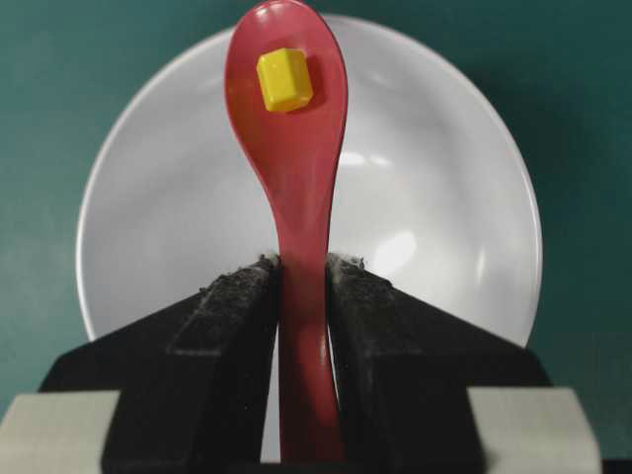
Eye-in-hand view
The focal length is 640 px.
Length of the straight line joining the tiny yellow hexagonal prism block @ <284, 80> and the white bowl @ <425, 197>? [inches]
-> 4 inches.
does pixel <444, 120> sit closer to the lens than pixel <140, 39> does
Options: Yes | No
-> Yes
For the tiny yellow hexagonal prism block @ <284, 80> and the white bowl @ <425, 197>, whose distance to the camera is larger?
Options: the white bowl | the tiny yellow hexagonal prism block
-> the white bowl
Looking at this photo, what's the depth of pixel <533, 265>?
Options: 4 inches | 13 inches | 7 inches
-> 7 inches
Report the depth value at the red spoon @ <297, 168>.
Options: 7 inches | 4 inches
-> 7 inches
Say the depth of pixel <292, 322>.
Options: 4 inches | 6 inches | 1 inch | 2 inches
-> 6 inches
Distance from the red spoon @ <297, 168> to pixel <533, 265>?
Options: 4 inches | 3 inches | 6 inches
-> 3 inches
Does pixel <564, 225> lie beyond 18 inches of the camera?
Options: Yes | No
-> No
